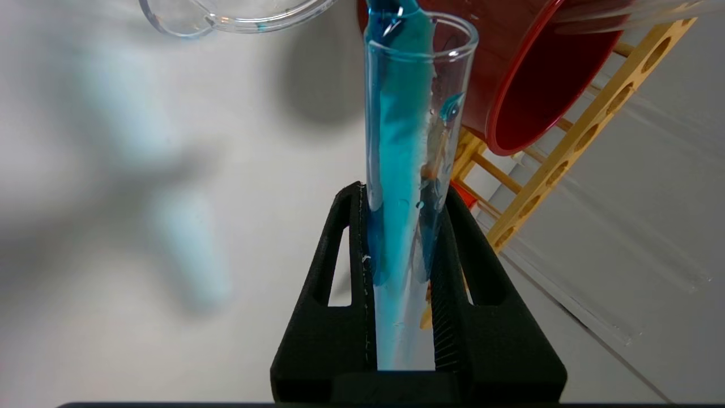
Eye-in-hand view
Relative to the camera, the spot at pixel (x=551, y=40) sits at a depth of 6.6 inches.
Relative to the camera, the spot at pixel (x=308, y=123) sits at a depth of 7.9 inches.
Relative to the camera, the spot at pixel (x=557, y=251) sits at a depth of 17.5 inches.
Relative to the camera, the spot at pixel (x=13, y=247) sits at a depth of 5.6 inches.
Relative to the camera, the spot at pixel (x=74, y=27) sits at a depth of 4.4 inches.
